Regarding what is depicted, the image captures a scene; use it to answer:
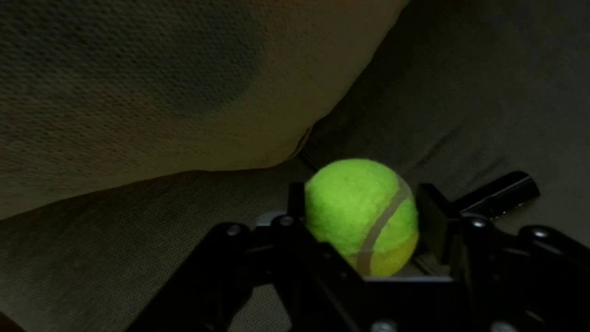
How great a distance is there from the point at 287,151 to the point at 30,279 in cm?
26.6

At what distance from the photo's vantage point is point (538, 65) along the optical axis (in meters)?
0.44

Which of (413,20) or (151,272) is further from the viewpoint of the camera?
(413,20)

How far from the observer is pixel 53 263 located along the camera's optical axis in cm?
28.7

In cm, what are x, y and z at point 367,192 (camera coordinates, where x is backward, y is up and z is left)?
(-15.7, -1.1, -3.3)

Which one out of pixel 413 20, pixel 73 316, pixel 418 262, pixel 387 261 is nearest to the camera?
pixel 387 261

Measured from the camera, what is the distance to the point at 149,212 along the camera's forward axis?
311mm

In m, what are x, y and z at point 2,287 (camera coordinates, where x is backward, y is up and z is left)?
(-0.284, -0.101, 0.247)

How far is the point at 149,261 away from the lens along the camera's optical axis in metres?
0.30

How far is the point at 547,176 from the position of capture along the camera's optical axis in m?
0.47

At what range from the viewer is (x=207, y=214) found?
1.098ft

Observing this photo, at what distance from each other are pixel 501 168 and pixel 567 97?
0.12m

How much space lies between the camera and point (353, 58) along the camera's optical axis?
0.29m

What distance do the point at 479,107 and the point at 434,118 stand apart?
0.06m

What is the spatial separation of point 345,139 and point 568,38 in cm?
30.3

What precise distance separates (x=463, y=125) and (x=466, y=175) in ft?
0.24

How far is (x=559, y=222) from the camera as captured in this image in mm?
484

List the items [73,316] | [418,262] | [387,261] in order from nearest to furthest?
[387,261], [73,316], [418,262]

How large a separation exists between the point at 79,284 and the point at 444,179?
450mm

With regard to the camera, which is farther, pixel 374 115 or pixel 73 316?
pixel 374 115

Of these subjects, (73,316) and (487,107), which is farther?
(487,107)

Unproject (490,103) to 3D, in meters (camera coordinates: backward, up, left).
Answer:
(-0.455, 0.086, -0.259)

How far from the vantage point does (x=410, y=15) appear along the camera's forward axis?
0.44 m
